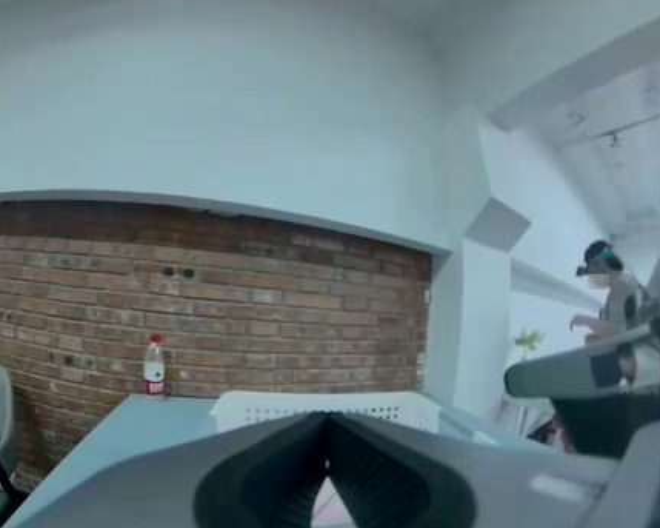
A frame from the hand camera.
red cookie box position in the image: no red cookie box in view
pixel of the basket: (320, 402)
